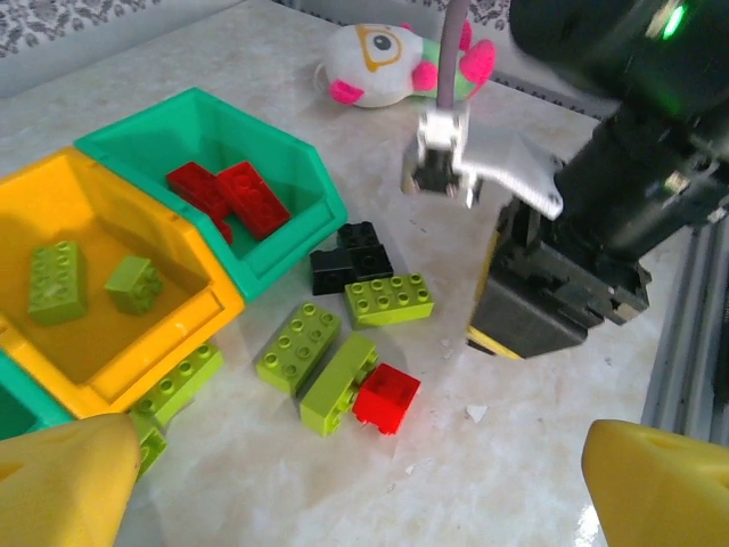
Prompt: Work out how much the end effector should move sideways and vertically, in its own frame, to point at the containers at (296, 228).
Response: 2 inches left and 2 inches down

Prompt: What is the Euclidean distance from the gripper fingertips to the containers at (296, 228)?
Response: 11 inches

